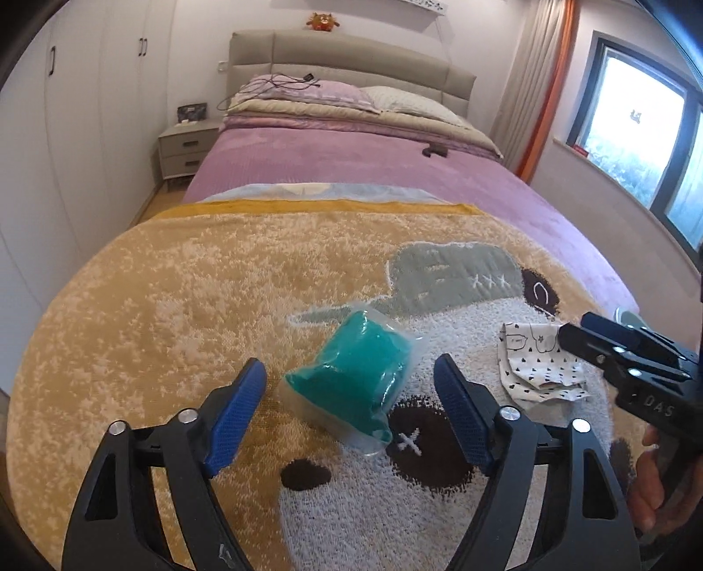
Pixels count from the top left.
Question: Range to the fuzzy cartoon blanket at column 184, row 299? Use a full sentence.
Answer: Seen from the camera, the fuzzy cartoon blanket at column 184, row 299 lies at a depth of 5 in.

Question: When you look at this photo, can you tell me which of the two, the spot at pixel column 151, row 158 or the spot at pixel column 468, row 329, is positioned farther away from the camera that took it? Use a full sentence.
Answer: For the spot at pixel column 151, row 158 versus the spot at pixel column 468, row 329, the deeper object is the spot at pixel column 151, row 158.

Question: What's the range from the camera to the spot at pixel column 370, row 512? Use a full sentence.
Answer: Relative to the camera, the spot at pixel column 370, row 512 sits at a depth of 4 in.

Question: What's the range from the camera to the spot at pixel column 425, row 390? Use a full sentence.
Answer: The range from the camera to the spot at pixel column 425, row 390 is 5 in.

